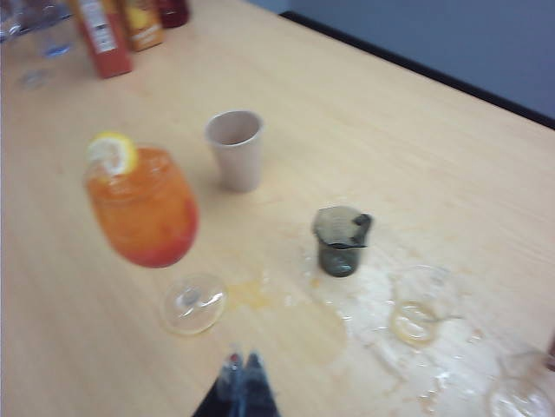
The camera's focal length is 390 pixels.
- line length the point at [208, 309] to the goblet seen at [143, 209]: 7 in.
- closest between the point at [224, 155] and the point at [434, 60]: The point at [224, 155].
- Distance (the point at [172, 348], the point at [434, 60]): 75 in.
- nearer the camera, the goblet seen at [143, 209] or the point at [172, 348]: The goblet seen at [143, 209].
